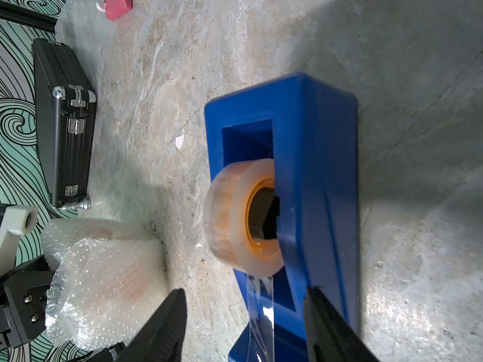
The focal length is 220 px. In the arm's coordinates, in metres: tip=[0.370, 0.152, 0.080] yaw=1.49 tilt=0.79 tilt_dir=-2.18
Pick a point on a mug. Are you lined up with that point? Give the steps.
Mug: pixel (129, 288)
Where the gripper would land if it went straight down: (263, 284)
Error right in the image ≈ -0.184 m
Error up in the image ≈ -0.078 m
Image right, in the arm's axes = (cos(yaw), sin(yaw)) = (cos(1.49), sin(1.49)) = (0.081, 0.997)
Image up, in the arm's axes = (-sin(yaw), cos(yaw)) = (-0.997, 0.081)
Move = error right × image right + error up × image up = -0.184 × (0.081, 0.997) + (-0.078) × (-0.997, 0.081) = (0.063, -0.190) m
Target = tip + move = (0.370, 0.152) + (0.063, -0.190) = (0.433, -0.038) m
Distance to move = √(0.063² + (-0.190)²) = 0.200 m
Lined up (within 0.02 m)? 0.200 ≥ 0.02, so no
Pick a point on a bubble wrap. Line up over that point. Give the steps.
Bubble wrap: pixel (98, 251)
Where the gripper would land if it went straight down: (263, 284)
Error right in the image ≈ -0.177 m
Error up in the image ≈ -0.026 m, after correcting for the viewing angle (in raw pixels, the point is above the landing spot)
Image right, in the arm's axes = (cos(yaw), sin(yaw)) = (cos(1.49), sin(1.49)) = (0.081, 0.997)
Image up, in the arm's axes = (-sin(yaw), cos(yaw)) = (-0.997, 0.081)
Move = error right × image right + error up × image up = -0.177 × (0.081, 0.997) + (-0.026) × (-0.997, 0.081) = (0.012, -0.179) m
Target = tip + move = (0.370, 0.152) + (0.012, -0.179) = (0.382, -0.027) m
Distance to move = √(0.012² + (-0.179)²) = 0.179 m
Lined up before the move (within 0.02 m)? 0.179 ≥ 0.02, so no
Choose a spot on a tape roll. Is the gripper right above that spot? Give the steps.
Tape roll: pixel (225, 214)
Where the gripper would land if it went straight down: (263, 284)
Error right in the image ≈ -0.001 m
Error up in the image ≈ 0.038 m
Image right, in the arm's axes = (cos(yaw), sin(yaw)) = (cos(1.49), sin(1.49)) = (0.081, 0.997)
Image up, in the arm's axes = (-sin(yaw), cos(yaw)) = (-0.997, 0.081)
Move = error right × image right + error up × image up = -0.001 × (0.081, 0.997) + 0.038 × (-0.997, 0.081) = (-0.038, 0.002) m
Target = tip + move = (0.370, 0.152) + (-0.038, 0.002) = (0.332, 0.154) m
Distance to move = √((-0.038)² + 0.002²) = 0.038 m
Lined up (within 0.02 m)? 0.038 ≥ 0.02, so no
